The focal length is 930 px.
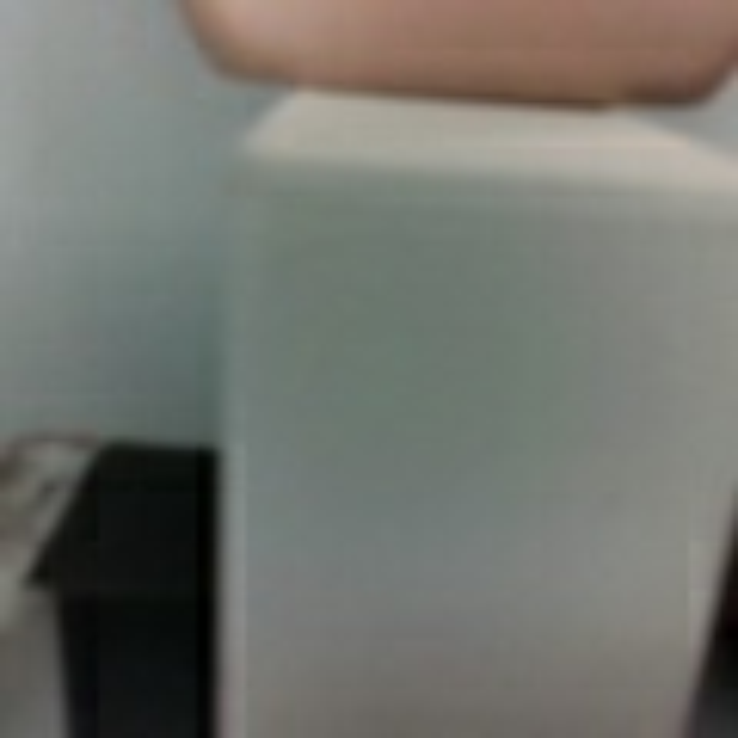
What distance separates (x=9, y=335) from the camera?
15.1 cm

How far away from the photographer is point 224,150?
14.3 cm

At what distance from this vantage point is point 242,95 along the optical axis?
5.52 inches

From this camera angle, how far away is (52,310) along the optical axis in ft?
0.495

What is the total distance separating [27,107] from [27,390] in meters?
0.045

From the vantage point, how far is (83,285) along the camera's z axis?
150mm

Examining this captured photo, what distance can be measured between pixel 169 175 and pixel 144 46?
0.018 meters

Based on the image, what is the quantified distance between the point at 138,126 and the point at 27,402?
49 millimetres

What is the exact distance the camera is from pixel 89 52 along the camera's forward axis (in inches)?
5.44

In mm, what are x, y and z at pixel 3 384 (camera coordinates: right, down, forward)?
(-65, -2, 154)

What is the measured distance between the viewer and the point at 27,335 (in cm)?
15.2

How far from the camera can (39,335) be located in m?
0.152

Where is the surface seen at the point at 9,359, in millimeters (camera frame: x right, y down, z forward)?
(-63, -6, 153)

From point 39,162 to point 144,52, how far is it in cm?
2.3

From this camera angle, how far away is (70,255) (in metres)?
0.148

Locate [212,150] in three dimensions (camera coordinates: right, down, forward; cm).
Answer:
(-2.9, -3.8, 14.3)
